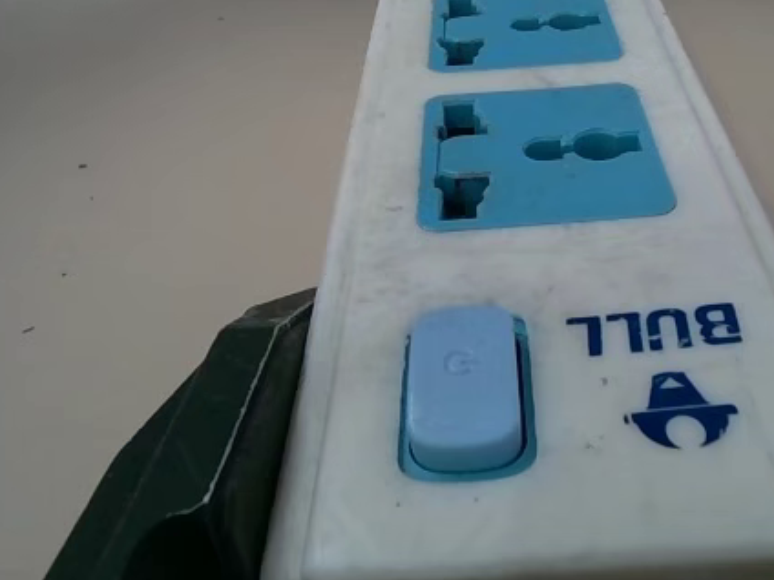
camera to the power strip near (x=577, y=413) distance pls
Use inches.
Around 2.7 inches
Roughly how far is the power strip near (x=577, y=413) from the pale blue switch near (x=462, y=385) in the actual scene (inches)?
Around 0.4 inches
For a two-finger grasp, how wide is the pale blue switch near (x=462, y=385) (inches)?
Around 0.4 inches
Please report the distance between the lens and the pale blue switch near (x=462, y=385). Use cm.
Around 6.8 centimetres
